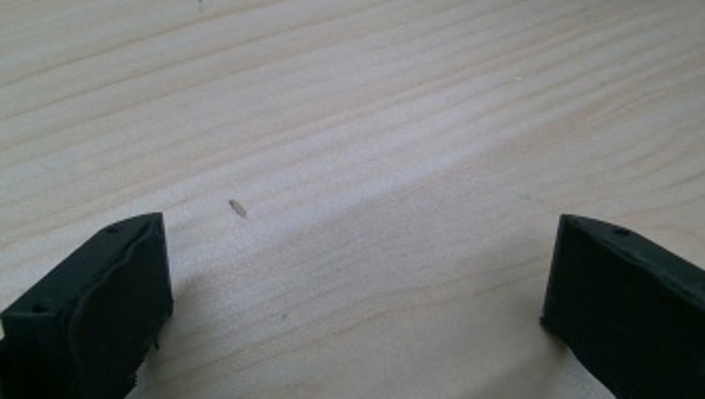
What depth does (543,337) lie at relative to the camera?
0.330 ft

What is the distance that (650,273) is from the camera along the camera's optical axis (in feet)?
0.23

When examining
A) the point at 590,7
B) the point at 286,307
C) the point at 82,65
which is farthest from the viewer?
the point at 590,7

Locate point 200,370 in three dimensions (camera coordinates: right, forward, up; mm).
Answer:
(-31, 92, -35)

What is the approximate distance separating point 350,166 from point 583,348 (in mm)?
65

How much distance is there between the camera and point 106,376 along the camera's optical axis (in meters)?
0.06

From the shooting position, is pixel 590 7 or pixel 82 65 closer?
pixel 82 65

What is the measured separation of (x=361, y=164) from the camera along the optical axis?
0.393ft

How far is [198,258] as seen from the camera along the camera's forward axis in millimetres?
104

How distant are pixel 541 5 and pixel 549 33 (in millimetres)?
13

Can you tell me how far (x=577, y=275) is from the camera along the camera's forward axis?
8.3 centimetres

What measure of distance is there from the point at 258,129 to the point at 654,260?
91mm

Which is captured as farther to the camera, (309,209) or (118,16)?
(118,16)

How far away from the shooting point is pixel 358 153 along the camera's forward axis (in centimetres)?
12.1

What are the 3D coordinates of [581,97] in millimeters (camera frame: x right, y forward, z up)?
(64, 136, 28)

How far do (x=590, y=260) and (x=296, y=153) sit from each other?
0.232ft

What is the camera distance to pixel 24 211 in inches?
4.20

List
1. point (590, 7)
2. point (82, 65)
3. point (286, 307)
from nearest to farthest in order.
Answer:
point (286, 307), point (82, 65), point (590, 7)

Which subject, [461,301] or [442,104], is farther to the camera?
[442,104]

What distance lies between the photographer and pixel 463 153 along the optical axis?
4.87 inches

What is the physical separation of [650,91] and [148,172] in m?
0.14

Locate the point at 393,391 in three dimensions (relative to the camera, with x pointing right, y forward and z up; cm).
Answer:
(0.8, 9.3, -3.9)
